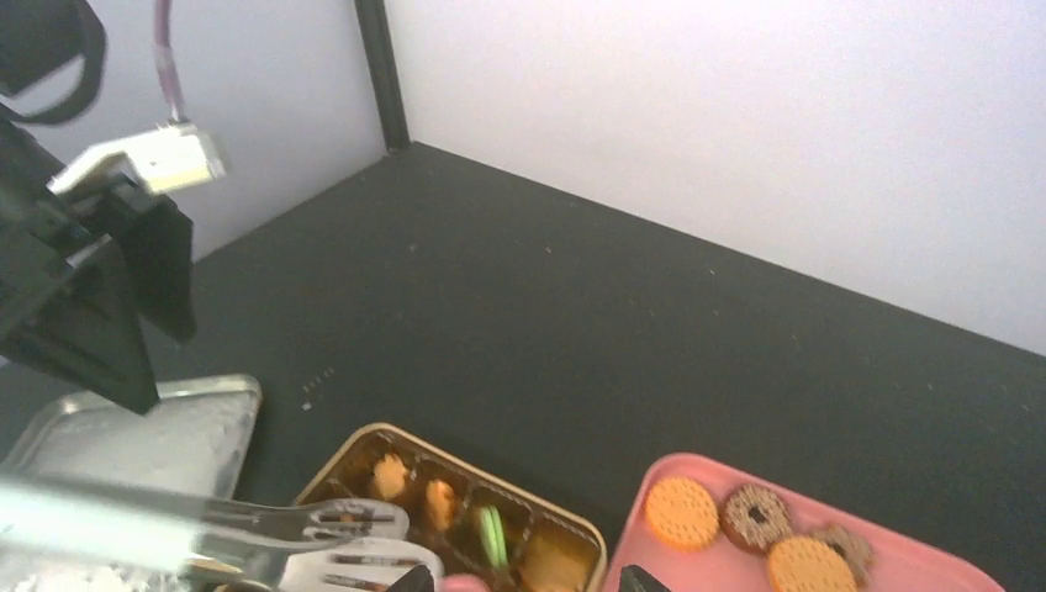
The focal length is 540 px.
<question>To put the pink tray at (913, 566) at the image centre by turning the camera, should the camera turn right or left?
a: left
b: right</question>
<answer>b</answer>
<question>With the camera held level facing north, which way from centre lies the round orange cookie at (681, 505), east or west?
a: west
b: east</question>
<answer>b</answer>
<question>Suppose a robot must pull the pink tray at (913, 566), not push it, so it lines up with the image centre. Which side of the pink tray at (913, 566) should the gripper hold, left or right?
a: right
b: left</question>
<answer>b</answer>
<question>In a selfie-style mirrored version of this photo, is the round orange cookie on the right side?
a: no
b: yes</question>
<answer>a</answer>
